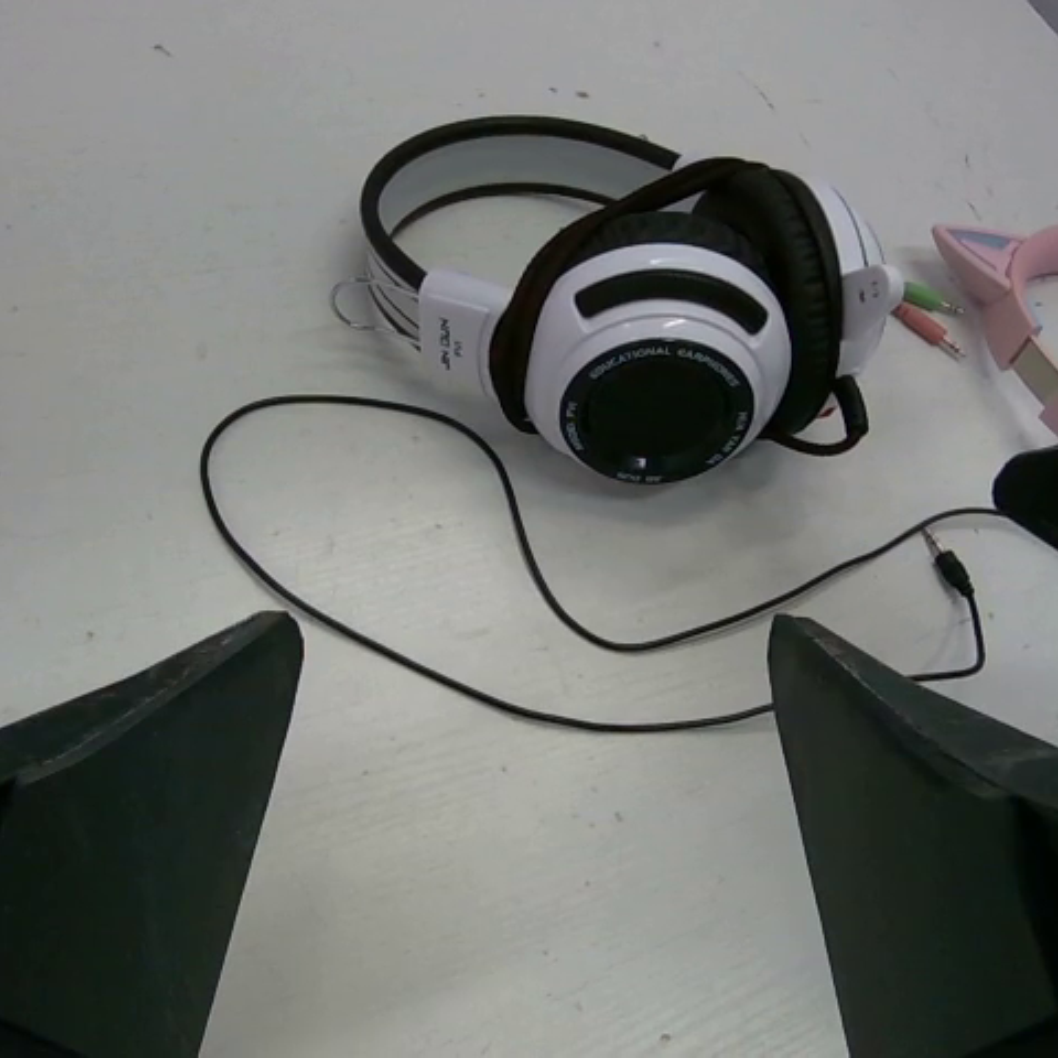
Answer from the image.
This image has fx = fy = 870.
Cropping away the half of the image without the cat ear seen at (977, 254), which half would be kept, left or right?
(A) left (B) right
Answer: B
If the white-and-black headphones were perfectly sharp in this shot, would any blur on the cat ear come from it being behind the focus or in front of the focus?
(A) in front of the focus (B) behind the focus
Answer: B
If the image were rotated by 180 degrees, would the cat ear lie to the right or left of the white-and-black headphones?
(A) right (B) left
Answer: B
If the cat ear were moved to exactly where the white-and-black headphones is, would it look bigger in the photo?
(A) yes (B) no
Answer: A
If every pixel's y were replaced by height minus y, which side would the white-and-black headphones land on, right or left?
(A) right (B) left
Answer: A
